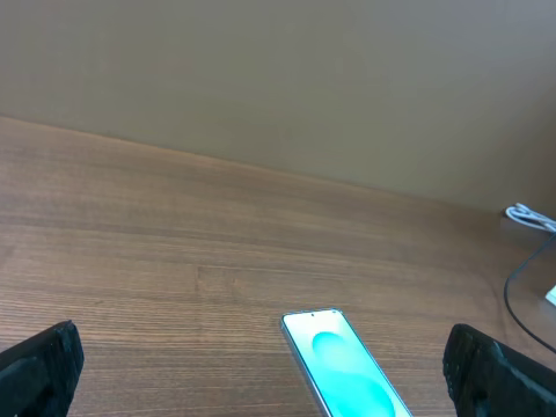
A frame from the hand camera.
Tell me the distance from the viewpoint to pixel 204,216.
~46.5cm
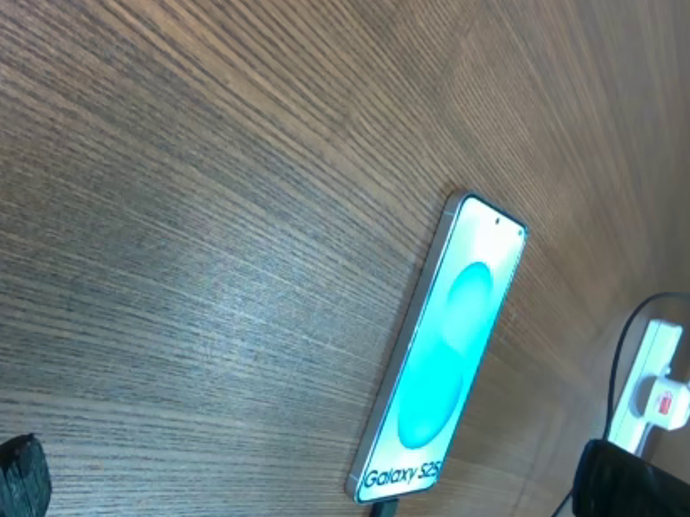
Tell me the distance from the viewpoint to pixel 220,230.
~15.5cm
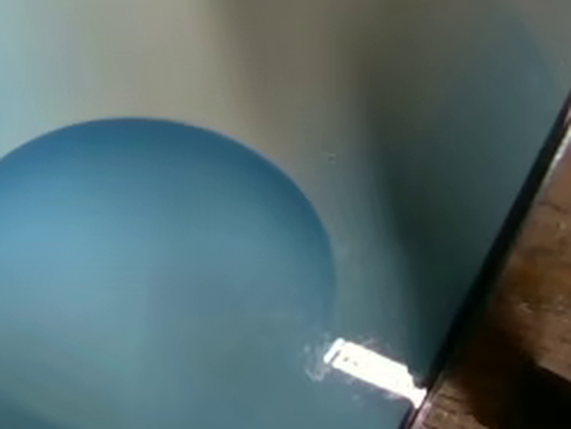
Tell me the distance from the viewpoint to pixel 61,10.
~6.6cm
